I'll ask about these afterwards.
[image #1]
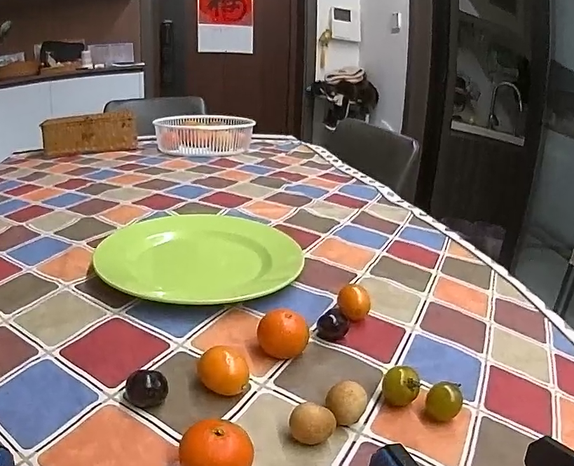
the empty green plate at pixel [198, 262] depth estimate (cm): 46.0
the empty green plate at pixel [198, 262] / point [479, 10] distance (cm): 274.4
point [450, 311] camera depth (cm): 43.5
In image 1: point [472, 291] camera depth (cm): 48.9
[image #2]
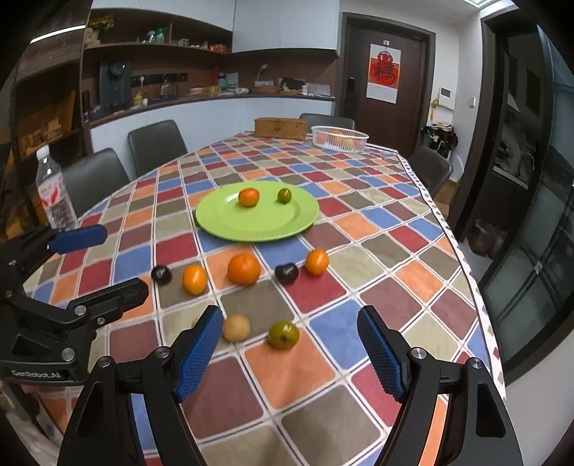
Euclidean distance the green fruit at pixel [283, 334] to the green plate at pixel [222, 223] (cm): 23.6
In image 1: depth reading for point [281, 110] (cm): 273.1
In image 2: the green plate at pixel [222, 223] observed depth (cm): 36.3
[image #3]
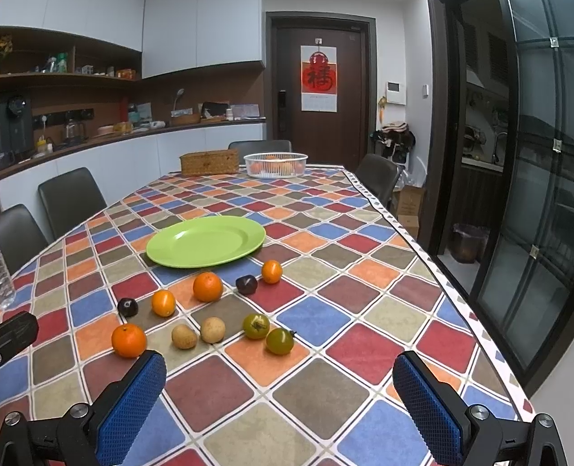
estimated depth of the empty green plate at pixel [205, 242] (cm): 51.1
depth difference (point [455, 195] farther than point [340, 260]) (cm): 141.7
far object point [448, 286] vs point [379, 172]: point [379, 172]
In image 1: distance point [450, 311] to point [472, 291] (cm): 7.6
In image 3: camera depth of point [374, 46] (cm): 204.9
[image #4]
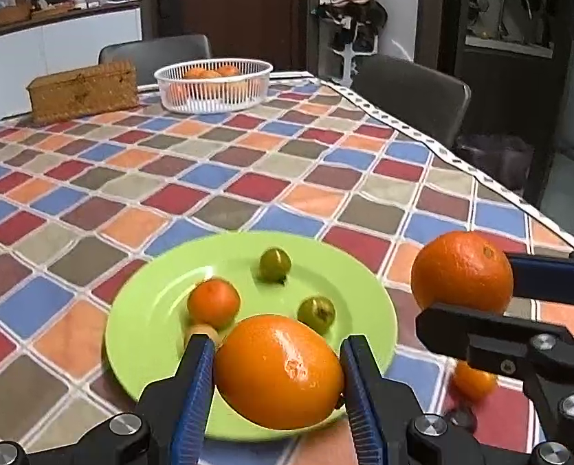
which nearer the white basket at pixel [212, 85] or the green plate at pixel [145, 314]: green plate
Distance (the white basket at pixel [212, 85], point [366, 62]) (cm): 37.7
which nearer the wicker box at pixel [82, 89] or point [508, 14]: wicker box at pixel [82, 89]
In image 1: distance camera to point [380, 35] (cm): 226.9
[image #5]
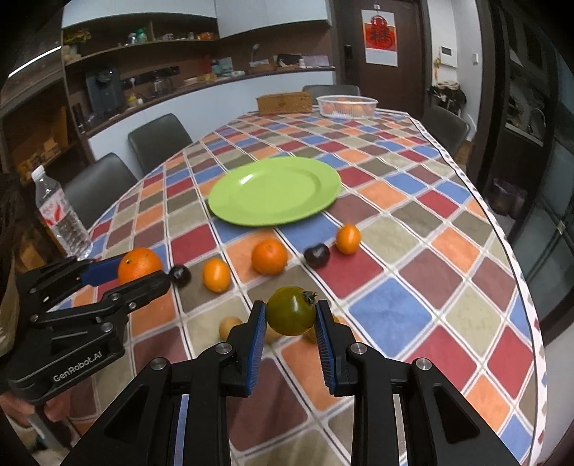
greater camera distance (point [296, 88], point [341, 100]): point [296, 88]
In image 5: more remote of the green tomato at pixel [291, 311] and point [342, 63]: point [342, 63]
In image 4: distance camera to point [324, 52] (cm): 229.1
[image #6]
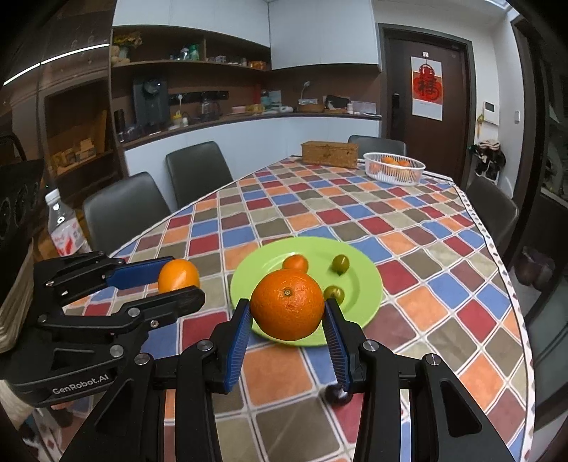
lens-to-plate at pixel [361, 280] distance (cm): 31.5
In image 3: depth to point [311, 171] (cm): 122.6
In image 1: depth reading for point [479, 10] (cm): 230.3
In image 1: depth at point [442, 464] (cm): 24.0
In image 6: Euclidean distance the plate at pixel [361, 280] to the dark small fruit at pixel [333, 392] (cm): 17.9
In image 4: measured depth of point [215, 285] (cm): 31.8
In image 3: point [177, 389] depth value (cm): 21.7
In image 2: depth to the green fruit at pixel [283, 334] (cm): 19.5
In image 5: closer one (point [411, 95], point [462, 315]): point [462, 315]
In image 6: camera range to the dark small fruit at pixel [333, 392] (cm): 17.6
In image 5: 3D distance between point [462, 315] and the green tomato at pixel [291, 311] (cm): 20.2
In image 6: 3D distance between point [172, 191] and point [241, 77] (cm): 156.5
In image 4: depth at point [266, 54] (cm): 241.2
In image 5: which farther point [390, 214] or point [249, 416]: point [390, 214]
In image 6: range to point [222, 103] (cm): 166.0
